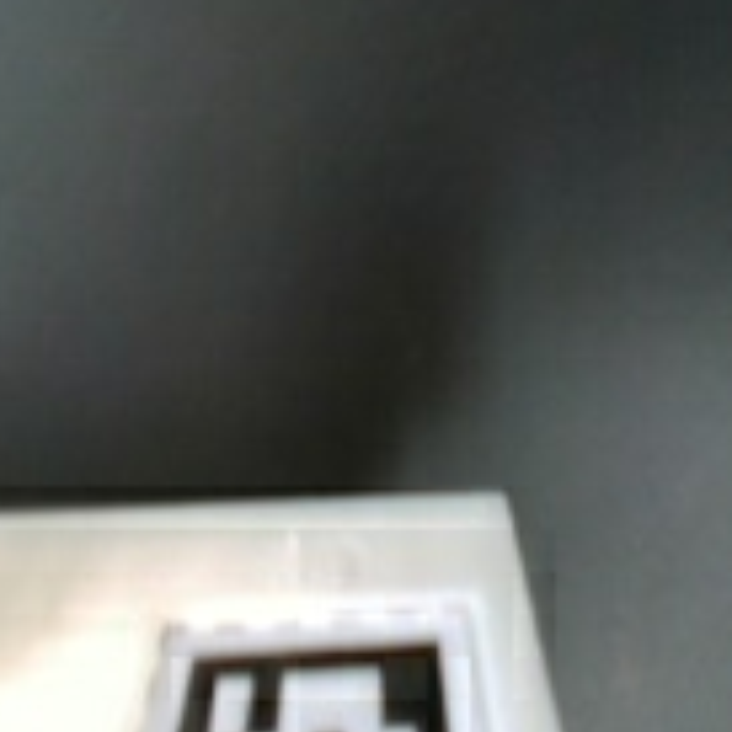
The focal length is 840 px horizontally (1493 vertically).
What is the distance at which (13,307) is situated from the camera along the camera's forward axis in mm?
108

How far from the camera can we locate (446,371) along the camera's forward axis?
0.108 meters

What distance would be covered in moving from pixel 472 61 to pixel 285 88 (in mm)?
23

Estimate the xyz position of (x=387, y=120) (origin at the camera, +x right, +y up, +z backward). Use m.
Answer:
(0.003, 0.017, -0.103)

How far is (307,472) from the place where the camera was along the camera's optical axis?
0.364 feet

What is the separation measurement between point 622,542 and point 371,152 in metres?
0.045

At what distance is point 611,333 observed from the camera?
10.7cm

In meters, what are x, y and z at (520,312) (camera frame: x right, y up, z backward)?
(0.020, 0.004, -0.107)

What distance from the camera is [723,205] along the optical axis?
0.104 m

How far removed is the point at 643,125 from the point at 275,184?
0.149 feet

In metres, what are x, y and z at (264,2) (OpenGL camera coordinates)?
(-0.012, 0.024, -0.101)

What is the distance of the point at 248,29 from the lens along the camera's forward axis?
10.1 cm

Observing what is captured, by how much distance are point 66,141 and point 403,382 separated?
44 mm

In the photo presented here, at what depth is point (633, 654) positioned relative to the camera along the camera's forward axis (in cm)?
11.5

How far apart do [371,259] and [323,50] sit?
1.5cm

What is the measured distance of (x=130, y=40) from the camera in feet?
0.334

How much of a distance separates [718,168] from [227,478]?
2.60 inches

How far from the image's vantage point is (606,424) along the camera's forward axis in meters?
0.109
